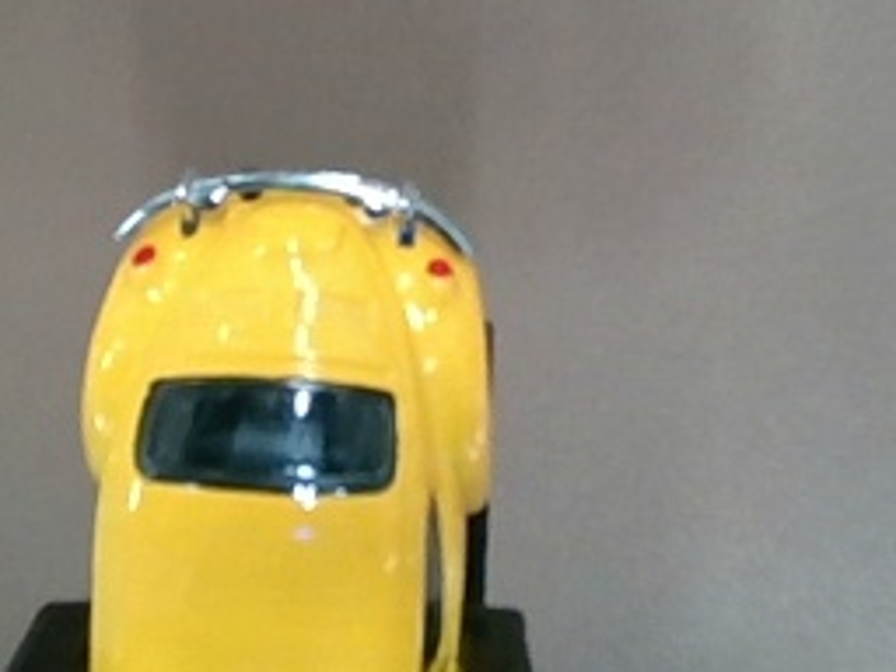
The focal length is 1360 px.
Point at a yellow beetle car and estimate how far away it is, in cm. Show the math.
Location: (285, 400)
Opposite edges: (92, 600), (463, 600)
Apparent span = 463 - 92 = 371 px
Real span ≈ 3.9 cm
Distance from the camera = focal length * real span / apparent span = 1360 * 3.9 / 371 = 14.3 cm
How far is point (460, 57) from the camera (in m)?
0.223
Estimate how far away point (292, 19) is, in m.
0.227
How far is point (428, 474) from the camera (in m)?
0.142
